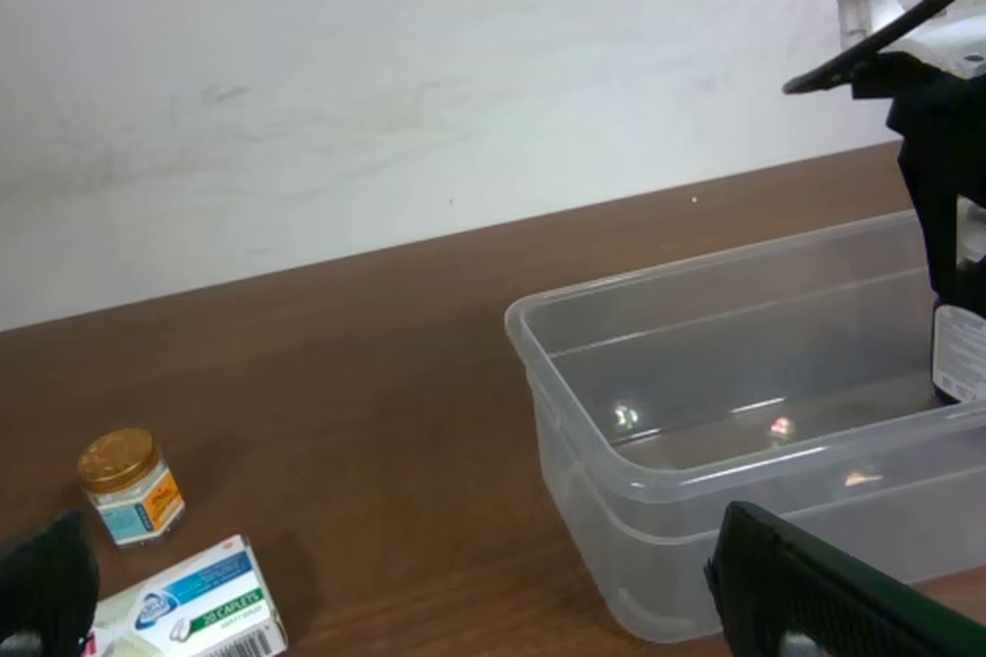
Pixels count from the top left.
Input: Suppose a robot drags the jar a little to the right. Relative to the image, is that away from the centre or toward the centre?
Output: toward the centre
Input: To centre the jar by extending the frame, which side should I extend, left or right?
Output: left
